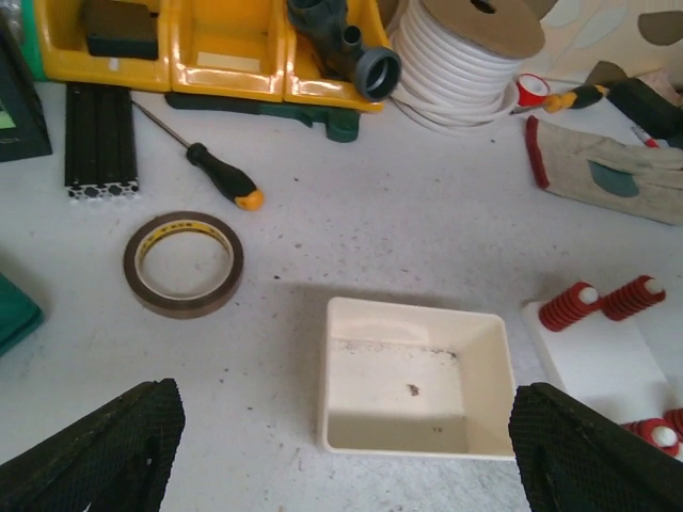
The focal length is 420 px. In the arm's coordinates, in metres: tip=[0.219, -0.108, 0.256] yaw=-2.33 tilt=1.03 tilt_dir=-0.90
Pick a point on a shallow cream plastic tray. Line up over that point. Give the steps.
Shallow cream plastic tray: at (486, 386)
Going straight down, the gripper lands at: (281, 488)
Offset right in the image ≈ 0.166 m
Offset up in the image ≈ 0.078 m
Image right, in the arm's axes = (cos(yaw), sin(yaw)) = (cos(-2.33), sin(-2.33)) = (-0.688, -0.725)
Image up, in the arm's axes = (-sin(yaw), cos(yaw)) = (0.725, -0.688)
Move = offset right * image right + offset up * image up = 0.166 * (-0.688, -0.725) + 0.078 * (0.725, -0.688) = (-0.058, -0.174) m
Target = tip + move = (0.219, -0.108) + (-0.058, -0.174) = (0.161, -0.282) m
Distance to move = sqrt((-0.058)^2 + (-0.174)^2) = 0.183 m
Lined up before the move (within 0.02 m)? 0.183 >= 0.02, so no
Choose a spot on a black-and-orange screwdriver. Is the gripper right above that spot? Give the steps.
Black-and-orange screwdriver: at (219, 176)
Going straight down, the gripper lands at: (281, 488)
Offset right in the image ≈ -0.085 m
Offset up in the image ≈ 0.268 m
Image right, in the arm's axes = (cos(yaw), sin(yaw)) = (cos(-2.33), sin(-2.33)) = (-0.688, -0.725)
Image up, in the arm's axes = (-sin(yaw), cos(yaw)) = (0.725, -0.688)
Move = offset right * image right + offset up * image up = -0.085 * (-0.688, -0.725) + 0.268 * (0.725, -0.688) = (0.253, -0.123) m
Target = tip + move = (0.219, -0.108) + (0.253, -0.123) = (0.472, -0.231) m
Distance to move = sqrt(0.253^2 + (-0.123)^2) = 0.281 m
Lined up (within 0.02 m)? 0.281 >= 0.02, so no
